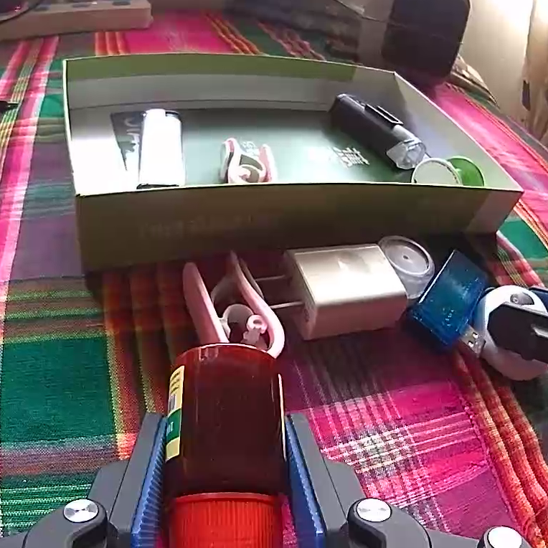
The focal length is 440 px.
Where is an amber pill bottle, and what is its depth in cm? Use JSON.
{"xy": [224, 474], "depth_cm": 9.6}
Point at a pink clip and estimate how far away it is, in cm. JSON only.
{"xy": [248, 321], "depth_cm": 13.9}
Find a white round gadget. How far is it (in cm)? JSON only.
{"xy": [407, 257], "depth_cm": 17.1}
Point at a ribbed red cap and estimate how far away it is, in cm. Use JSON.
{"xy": [212, 528], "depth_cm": 9.0}
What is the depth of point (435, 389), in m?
0.154
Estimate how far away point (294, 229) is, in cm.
17.5
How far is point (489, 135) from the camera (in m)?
0.355
